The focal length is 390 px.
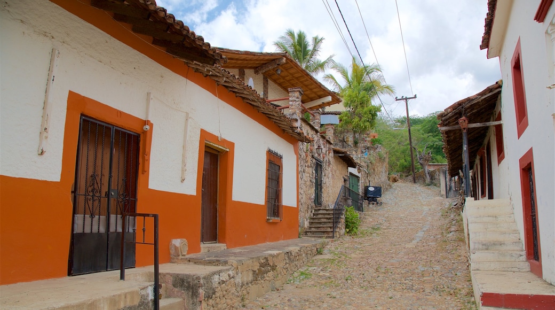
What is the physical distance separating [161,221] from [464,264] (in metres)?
6.01

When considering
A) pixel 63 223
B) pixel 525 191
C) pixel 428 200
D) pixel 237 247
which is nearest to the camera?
pixel 63 223

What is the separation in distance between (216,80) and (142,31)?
7.35 ft

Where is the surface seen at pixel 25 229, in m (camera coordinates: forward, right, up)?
(3.66, -2.34, -0.69)

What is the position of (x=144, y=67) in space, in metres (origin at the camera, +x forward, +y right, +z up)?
(5.36, -1.81, 1.19)

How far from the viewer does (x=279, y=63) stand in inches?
509

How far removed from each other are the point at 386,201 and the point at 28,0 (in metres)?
21.0

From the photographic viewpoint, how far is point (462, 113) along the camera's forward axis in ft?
27.2

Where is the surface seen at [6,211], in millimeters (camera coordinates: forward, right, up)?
(3504, -2413, -505)

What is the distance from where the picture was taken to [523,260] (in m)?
6.33

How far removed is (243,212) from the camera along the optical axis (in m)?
8.08

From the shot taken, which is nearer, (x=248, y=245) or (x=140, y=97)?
(x=140, y=97)

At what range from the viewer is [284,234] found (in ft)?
34.6

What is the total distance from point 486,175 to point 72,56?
455 inches

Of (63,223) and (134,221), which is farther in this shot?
(134,221)

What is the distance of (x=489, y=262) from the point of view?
6426 millimetres

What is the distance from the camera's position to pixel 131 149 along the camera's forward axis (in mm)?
5230

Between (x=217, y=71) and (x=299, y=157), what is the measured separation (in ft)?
21.1

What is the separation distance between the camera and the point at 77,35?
4297 mm

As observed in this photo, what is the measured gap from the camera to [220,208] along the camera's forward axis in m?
7.46

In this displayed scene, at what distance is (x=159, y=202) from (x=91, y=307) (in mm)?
2477

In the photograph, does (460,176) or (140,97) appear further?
(460,176)

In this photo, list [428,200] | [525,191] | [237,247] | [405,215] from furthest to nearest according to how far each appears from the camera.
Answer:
[428,200] → [405,215] → [237,247] → [525,191]
